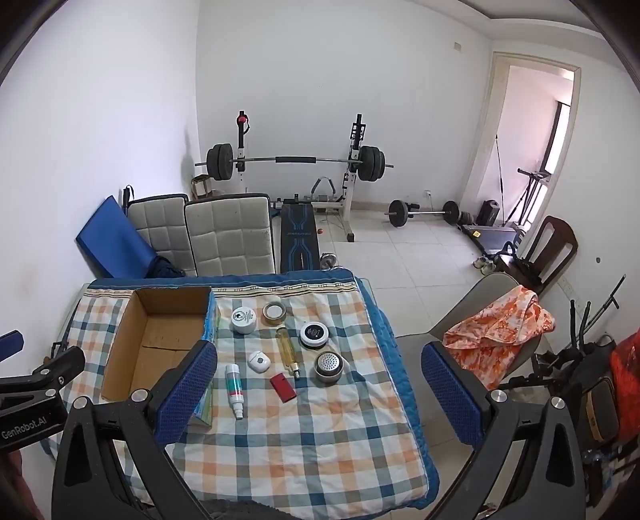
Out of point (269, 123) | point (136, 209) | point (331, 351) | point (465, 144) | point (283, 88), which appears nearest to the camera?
point (331, 351)

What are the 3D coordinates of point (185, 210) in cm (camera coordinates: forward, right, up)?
(97.5, -59.7, 28.0)

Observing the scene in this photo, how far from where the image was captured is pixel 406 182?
8.553 ft

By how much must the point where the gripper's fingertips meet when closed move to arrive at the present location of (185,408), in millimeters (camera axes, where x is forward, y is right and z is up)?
(-50, -55, -19)

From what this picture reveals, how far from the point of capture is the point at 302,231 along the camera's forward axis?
2.053 metres

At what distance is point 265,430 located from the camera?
459mm

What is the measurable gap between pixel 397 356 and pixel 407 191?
2.525m

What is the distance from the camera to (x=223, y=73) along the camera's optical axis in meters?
1.598

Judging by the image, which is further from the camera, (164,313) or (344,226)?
(344,226)

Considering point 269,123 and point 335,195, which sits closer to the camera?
point 269,123

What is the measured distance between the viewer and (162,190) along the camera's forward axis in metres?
1.474

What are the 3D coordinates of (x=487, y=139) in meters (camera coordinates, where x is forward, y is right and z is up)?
(2.130, 2.044, 1.597)

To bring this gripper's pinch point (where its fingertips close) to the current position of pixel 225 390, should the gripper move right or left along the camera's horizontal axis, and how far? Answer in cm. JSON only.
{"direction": "left", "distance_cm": 22.6}

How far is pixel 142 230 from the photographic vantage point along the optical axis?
1088mm

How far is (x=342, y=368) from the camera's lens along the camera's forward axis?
1.825 ft

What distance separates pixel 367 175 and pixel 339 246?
69.9 centimetres

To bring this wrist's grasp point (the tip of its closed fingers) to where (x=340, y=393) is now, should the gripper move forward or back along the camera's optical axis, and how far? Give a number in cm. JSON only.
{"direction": "forward", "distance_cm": 41.0}

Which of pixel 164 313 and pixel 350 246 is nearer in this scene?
pixel 164 313

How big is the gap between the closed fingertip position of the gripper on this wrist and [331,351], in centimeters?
48.1

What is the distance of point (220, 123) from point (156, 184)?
102.2 cm

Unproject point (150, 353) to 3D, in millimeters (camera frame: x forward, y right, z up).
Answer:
(551, -473, -231)

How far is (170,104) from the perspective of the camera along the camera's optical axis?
1297mm

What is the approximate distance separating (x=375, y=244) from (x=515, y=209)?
2.661 m

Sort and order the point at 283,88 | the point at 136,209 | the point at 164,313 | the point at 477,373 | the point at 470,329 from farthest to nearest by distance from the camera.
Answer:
the point at 283,88 > the point at 136,209 > the point at 470,329 > the point at 477,373 > the point at 164,313

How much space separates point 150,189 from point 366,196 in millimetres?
2205

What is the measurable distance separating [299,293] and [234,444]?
0.476 m

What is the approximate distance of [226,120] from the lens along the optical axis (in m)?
1.924
